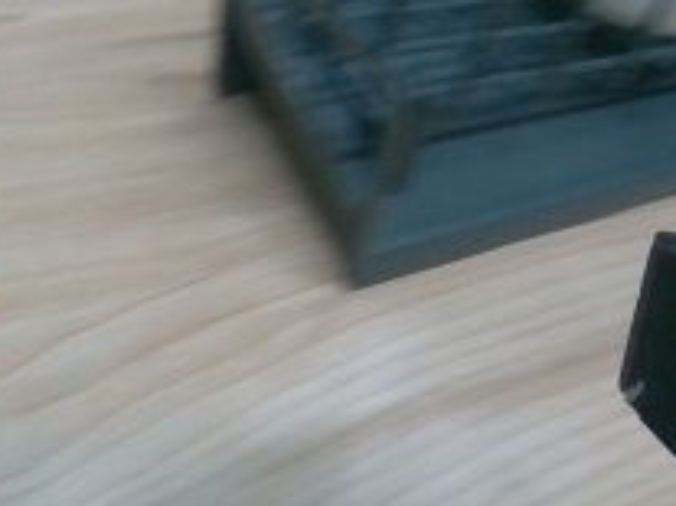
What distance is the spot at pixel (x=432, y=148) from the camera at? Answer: 20.6 centimetres
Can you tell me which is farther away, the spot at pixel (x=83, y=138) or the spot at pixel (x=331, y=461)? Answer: the spot at pixel (x=83, y=138)
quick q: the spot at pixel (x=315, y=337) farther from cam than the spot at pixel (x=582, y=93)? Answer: no
